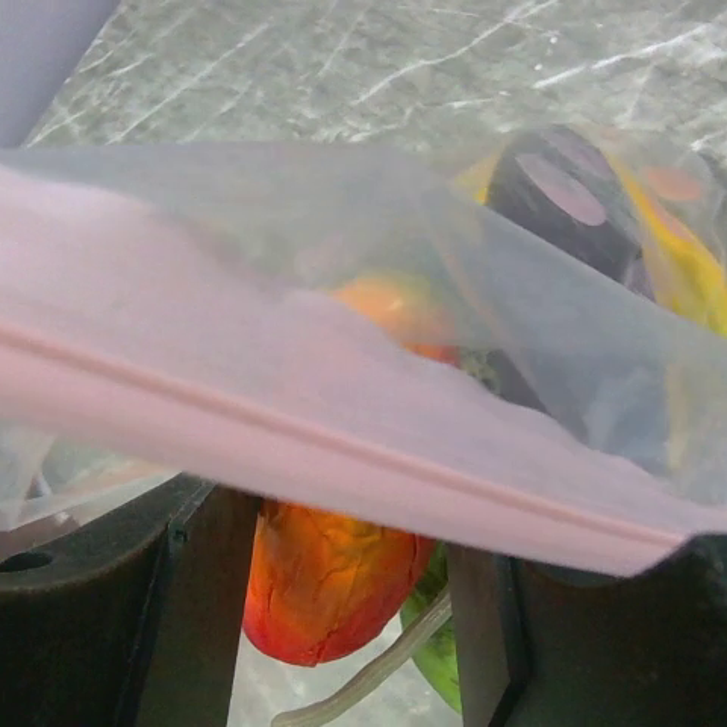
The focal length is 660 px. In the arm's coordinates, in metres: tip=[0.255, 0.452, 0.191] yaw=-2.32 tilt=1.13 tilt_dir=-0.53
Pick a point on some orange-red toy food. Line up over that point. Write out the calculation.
Orange-red toy food: pixel (335, 568)
Spot straight below the gripper: (527, 474)
Gap right in the image ≈ -0.002 m
Gap up in the image ≈ -0.027 m
Image right, in the arm's axes = (cos(yaw), sin(yaw)) = (cos(-2.32), sin(-2.32)) = (-0.681, -0.732)
Image up, in the arm's axes = (-sin(yaw), cos(yaw)) = (0.732, -0.681)
Move = gap right · image right + gap up · image up = -0.002 · (-0.681, -0.732) + (-0.027) · (0.732, -0.681) = (-0.018, 0.020) m
Goal = tip + move = (0.255, 0.452) + (-0.018, 0.020) = (0.237, 0.472) m
Length of the move = √((-0.018)² + 0.020²) = 0.027 m
Lined up already (within 0.02 m)? 0.027 ≥ 0.02, so no
